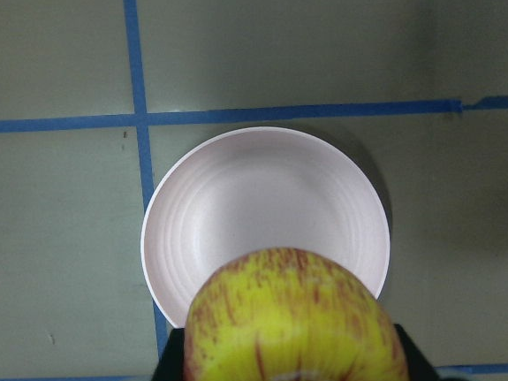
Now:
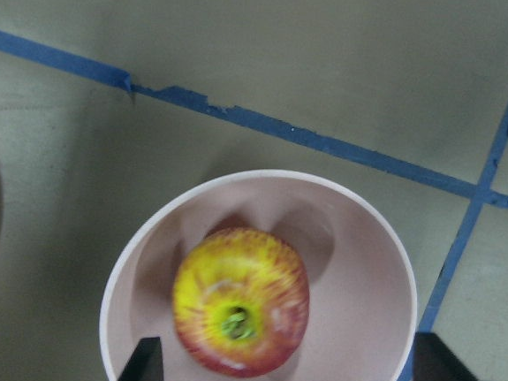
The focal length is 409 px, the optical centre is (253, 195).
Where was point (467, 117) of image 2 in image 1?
out of view
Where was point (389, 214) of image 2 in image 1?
out of view
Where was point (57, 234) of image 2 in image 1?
[428, 222]
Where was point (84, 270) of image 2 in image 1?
[450, 242]
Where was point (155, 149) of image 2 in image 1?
[481, 144]
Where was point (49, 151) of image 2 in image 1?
[413, 169]
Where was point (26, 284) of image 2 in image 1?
[415, 262]
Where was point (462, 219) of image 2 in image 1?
out of view
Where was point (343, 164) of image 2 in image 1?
out of view
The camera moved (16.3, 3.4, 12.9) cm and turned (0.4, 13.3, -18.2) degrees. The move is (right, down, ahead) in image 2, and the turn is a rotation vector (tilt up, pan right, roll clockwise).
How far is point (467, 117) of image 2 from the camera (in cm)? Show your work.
Same point in image 1: out of view, so can't triangulate
Estimated depth ≈ 25.6 cm
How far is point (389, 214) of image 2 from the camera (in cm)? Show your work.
Same point in image 1: out of view, so can't triangulate
Estimated depth ≈ 26.3 cm
